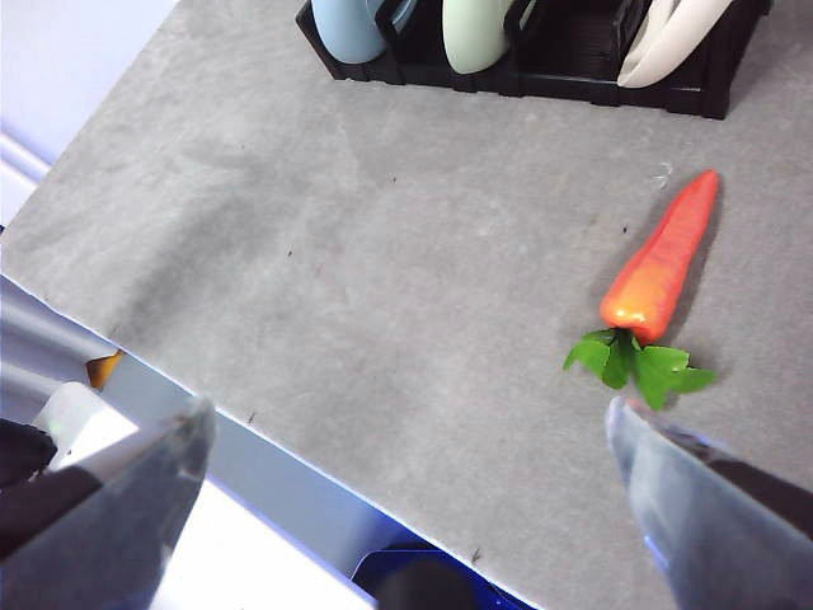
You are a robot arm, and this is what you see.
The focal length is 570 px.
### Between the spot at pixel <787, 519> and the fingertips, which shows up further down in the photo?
the spot at pixel <787, 519>

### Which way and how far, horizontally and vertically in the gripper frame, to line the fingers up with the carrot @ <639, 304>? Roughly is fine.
right: 5 inches and down: 2 inches

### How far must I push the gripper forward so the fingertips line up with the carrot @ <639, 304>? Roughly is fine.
9 inches

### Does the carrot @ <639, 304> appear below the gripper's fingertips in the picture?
no

